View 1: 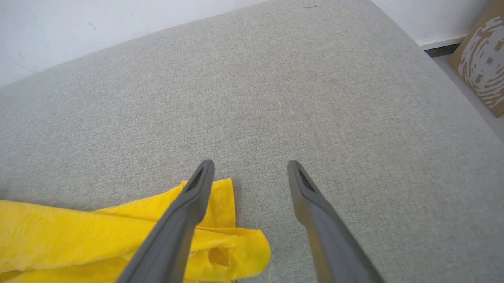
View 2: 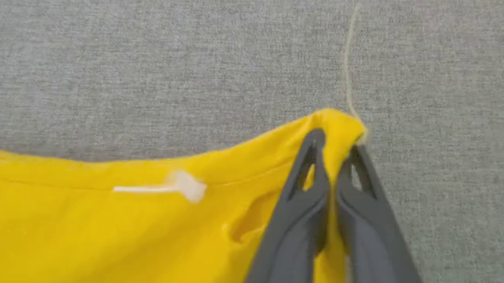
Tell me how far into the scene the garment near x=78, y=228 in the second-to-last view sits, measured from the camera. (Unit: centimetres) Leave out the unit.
17.1
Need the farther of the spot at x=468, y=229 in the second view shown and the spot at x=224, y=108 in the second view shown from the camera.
spot at x=224, y=108 in the second view shown
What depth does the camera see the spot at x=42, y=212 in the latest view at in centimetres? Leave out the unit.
14.9
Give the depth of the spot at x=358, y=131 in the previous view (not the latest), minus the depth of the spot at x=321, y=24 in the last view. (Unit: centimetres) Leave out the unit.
2.9
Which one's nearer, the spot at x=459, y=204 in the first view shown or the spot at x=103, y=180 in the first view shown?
spot at x=459, y=204 in the first view shown
